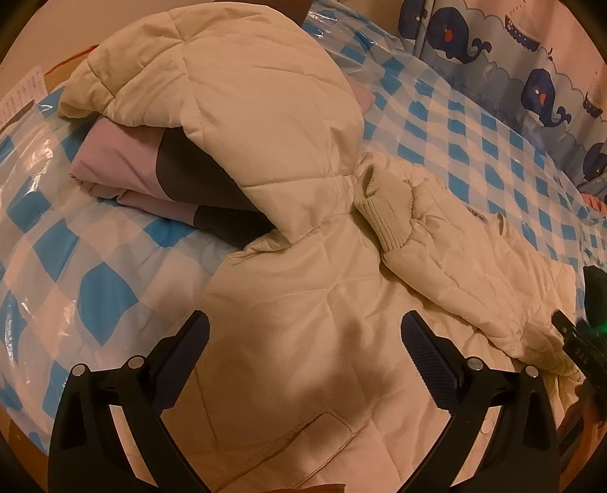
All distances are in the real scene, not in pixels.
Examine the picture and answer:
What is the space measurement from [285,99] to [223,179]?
69 millimetres

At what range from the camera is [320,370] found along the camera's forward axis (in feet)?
0.456

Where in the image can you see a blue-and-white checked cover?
(55, 246)

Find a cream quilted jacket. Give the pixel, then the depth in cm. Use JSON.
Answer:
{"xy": [305, 303], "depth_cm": 15.9}

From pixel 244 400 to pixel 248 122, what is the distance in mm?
161

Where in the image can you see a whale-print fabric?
(536, 72)

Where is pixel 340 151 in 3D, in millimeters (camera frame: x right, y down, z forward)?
(31, -80, 185)

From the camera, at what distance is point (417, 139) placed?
1.385 feet

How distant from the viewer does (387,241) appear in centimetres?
18.8

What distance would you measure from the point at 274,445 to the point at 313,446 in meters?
0.024

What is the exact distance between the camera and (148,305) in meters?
0.156

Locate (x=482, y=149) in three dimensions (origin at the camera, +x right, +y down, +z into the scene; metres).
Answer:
(0.459, -0.249, 0.439)

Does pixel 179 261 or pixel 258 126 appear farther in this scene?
pixel 179 261

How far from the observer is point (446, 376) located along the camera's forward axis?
0.202 feet

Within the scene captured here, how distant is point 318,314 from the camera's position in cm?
16.0

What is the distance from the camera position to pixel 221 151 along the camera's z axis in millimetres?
112

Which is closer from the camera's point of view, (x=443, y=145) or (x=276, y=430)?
(x=276, y=430)

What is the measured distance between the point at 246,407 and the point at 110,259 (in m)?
0.169

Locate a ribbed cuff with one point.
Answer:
(386, 211)

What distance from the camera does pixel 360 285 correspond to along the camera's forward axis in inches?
6.90

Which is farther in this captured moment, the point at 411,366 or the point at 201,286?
the point at 201,286
